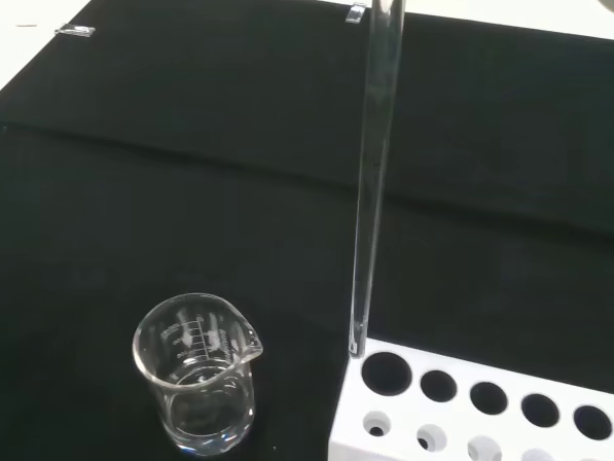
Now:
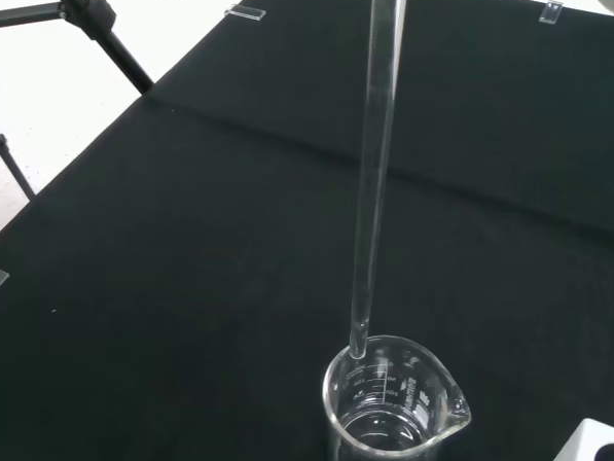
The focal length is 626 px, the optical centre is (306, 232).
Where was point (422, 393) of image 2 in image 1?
[232, 341]
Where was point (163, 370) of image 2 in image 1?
[3, 365]
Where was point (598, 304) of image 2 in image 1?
[392, 254]
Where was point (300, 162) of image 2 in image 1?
[133, 163]
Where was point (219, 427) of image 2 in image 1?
[60, 406]
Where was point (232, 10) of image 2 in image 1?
[62, 29]
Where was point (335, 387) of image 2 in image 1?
[146, 348]
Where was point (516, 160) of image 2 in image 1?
[327, 143]
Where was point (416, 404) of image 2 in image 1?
[232, 354]
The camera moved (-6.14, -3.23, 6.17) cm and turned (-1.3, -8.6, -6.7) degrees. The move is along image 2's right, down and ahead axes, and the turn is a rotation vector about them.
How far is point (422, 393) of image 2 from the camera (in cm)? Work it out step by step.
Same point in image 1: (232, 341)
Lens distortion: small
Corrected for the turn = (232, 341) rotated by (1.3, 8.6, 6.7) degrees = (315, 322)
Disparity in x = 315 - 422 = -107 px
Pixels from centre = 315 - 306 = 9 px
Depth = (focal length * move right - pixels from centre * move ahead) / disparity = (626 * (-6.14) - 9 * 6.17) / (-107) = (-3843.64 - 55.53) / (-107) = -3899.17 / (-107) = 36.4 cm
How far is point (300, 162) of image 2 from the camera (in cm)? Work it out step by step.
Same point in image 1: (133, 163)
Lens distortion: small
Corrected for the turn = (133, 163) rotated by (1.3, 8.6, 6.7) degrees = (240, 137)
Disparity in x = 240 - 300 = -60 px
Pixels from centre = 240 - 306 = -66 px
Depth = (focal length * move right - pixels from centre * move ahead) / disparity = (626 * (-6.14) - (-66) * 6.17) / (-60) = (-3843.64 - (-407.22)) / (-60) = -3436.42 / (-60) = 57.3 cm
